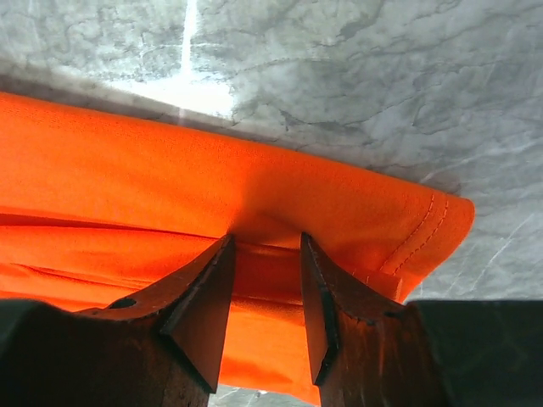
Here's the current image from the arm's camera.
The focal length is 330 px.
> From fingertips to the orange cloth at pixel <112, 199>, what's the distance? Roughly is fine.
0.07 m in a straight line.
